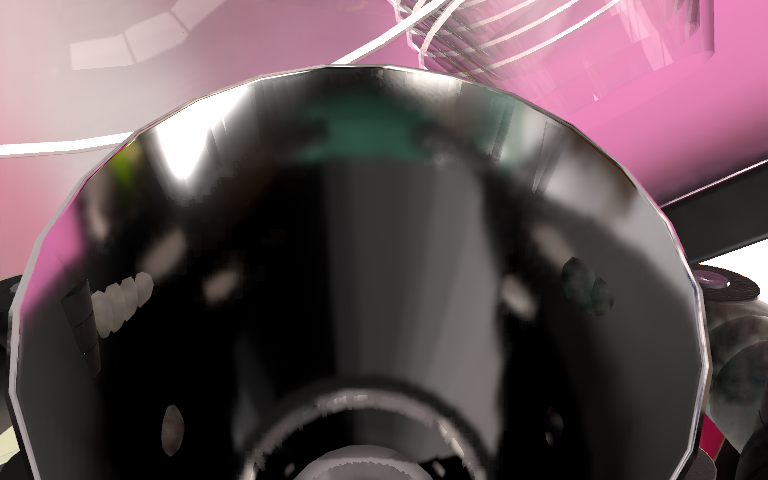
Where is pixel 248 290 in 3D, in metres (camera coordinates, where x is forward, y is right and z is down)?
(0.154, -0.034, 0.013)

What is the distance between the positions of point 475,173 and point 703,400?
2.67 inches

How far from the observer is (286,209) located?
144 mm

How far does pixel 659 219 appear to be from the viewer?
10.0cm

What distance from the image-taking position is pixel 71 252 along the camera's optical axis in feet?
0.326

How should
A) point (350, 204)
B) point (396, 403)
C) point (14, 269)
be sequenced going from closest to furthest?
point (350, 204) → point (396, 403) → point (14, 269)

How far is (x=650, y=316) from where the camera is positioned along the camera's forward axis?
10.2 centimetres

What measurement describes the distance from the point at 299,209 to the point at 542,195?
0.184 feet

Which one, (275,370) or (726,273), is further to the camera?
(275,370)

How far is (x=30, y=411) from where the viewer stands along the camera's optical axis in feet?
0.259

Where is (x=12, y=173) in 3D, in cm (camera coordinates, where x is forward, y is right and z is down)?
(30.4, -18.3, -3.3)

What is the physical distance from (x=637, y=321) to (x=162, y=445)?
98 mm

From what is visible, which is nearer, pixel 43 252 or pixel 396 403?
pixel 43 252

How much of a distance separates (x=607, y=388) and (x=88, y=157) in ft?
0.976

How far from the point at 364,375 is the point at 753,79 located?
0.283m

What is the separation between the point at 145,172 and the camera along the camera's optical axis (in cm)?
11.2

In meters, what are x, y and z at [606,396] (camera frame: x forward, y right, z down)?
(0.113, 0.041, 0.029)

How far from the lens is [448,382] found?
188 mm

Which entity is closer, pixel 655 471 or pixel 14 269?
pixel 655 471

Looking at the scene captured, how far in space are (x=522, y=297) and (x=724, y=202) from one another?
0.245 metres

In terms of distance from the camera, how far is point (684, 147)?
1.205ft

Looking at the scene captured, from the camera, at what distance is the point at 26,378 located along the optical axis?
0.082m

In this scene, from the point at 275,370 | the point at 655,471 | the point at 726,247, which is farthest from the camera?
the point at 726,247
